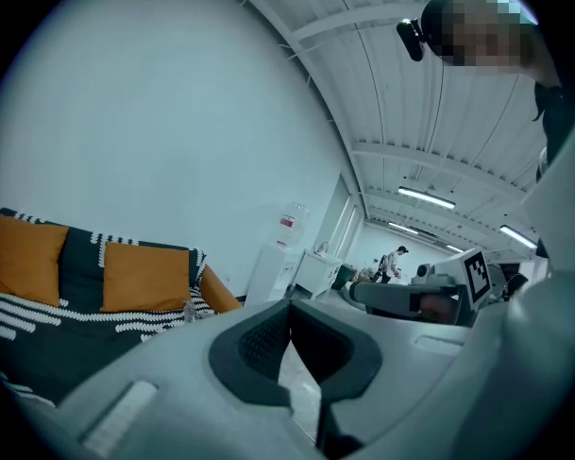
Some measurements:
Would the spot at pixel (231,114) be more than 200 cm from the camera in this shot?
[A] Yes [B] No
B
